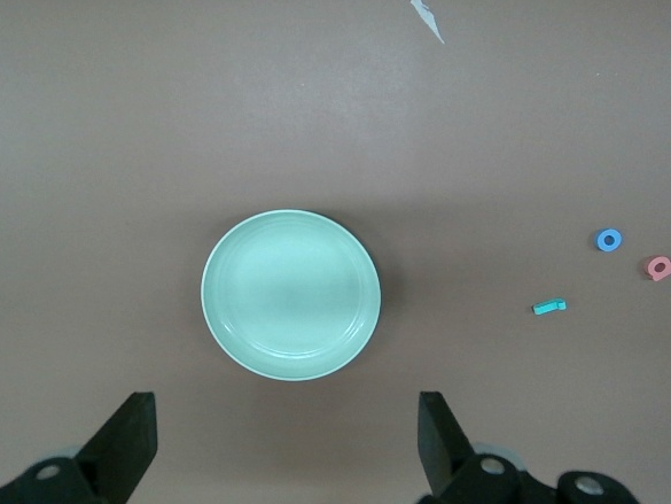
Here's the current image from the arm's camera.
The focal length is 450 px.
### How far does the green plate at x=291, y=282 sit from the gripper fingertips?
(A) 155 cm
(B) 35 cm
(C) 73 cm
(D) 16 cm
(B) 35 cm

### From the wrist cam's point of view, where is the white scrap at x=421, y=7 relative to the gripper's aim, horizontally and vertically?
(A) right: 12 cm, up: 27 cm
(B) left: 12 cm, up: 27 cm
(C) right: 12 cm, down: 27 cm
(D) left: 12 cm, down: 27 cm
(A) right: 12 cm, up: 27 cm

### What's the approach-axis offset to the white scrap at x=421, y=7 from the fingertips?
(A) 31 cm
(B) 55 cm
(A) 31 cm

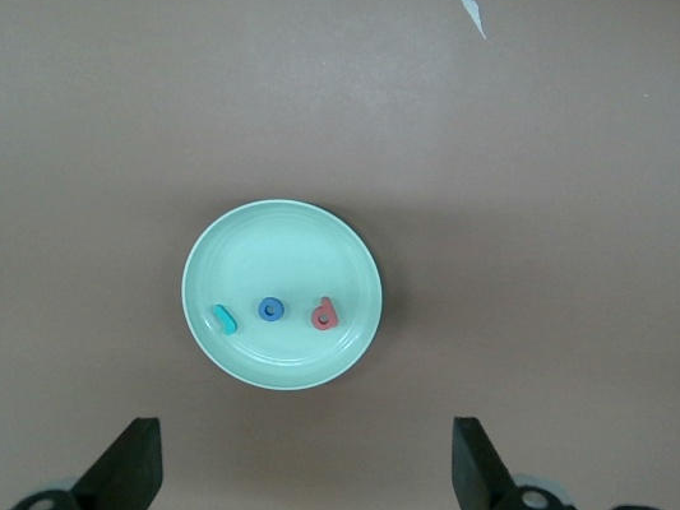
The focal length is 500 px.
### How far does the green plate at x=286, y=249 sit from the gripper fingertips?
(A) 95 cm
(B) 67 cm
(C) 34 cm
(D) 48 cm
(C) 34 cm

